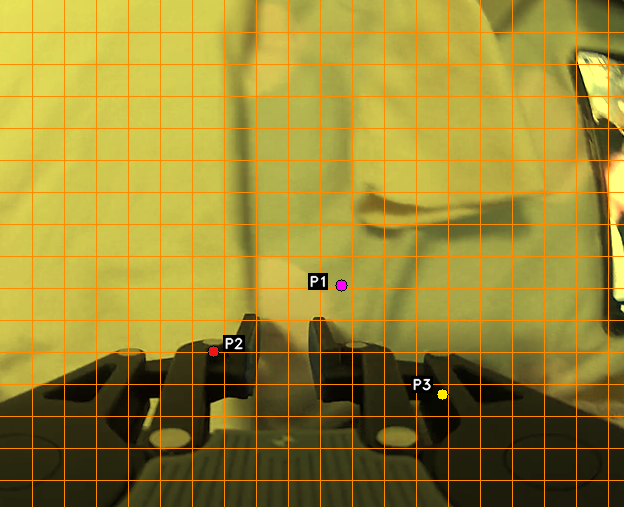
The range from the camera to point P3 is 76 millimeters.
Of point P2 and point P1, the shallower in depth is point P2.
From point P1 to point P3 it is 102 millimeters.
